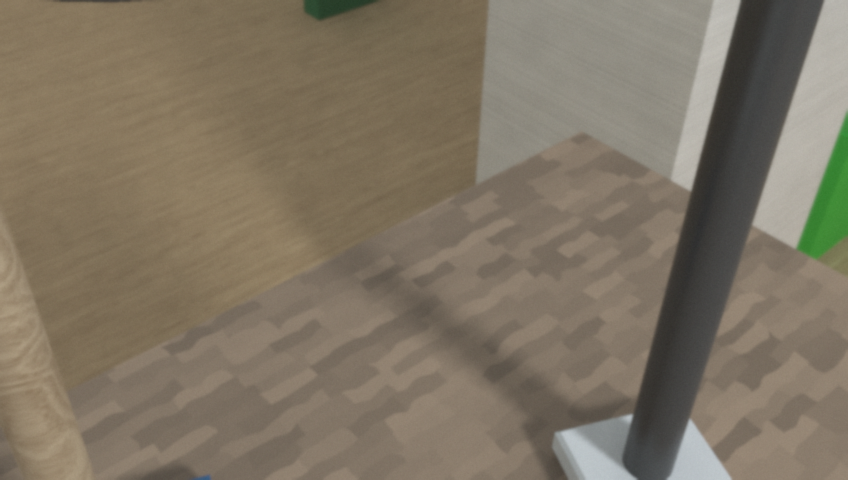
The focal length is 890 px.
From the camera, how far is the spot at (37, 402), in millimetres?
=> approx. 264mm
From the camera, how far is the spot at (763, 10), in millimetres?
=> approx. 260mm
From the camera, how far is the spot at (691, 382), in millimetres?
=> approx. 357mm
From the camera, how far is the spot at (657, 436), in millimetres?
=> approx. 379mm
From the camera, how far is the spot at (687, 330), in millimetres?
=> approx. 339mm
From the camera, how far is the spot at (655, 470), in millimetres?
=> approx. 392mm
